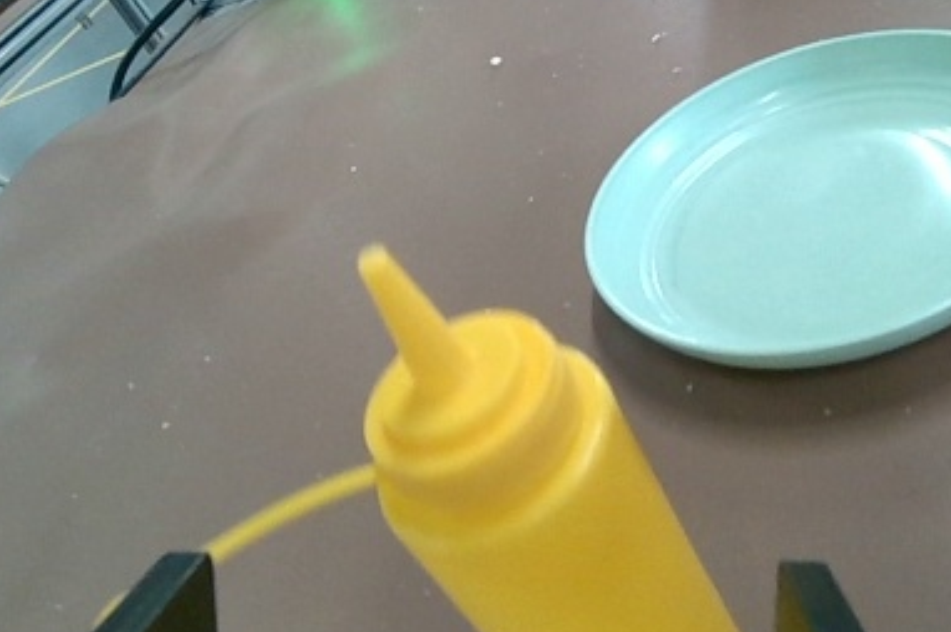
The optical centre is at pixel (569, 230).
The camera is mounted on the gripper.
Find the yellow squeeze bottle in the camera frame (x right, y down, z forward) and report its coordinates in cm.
[-0.8, 4.4, 16.2]
